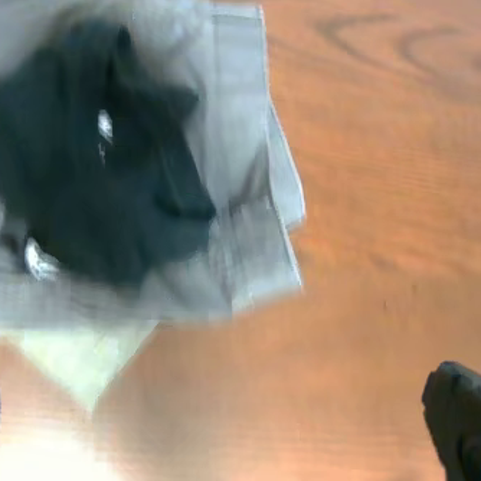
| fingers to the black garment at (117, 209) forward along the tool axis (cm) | 19.8 |
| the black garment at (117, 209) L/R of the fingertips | left |
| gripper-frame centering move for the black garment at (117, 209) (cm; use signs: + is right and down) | -6.0, 5.1 |
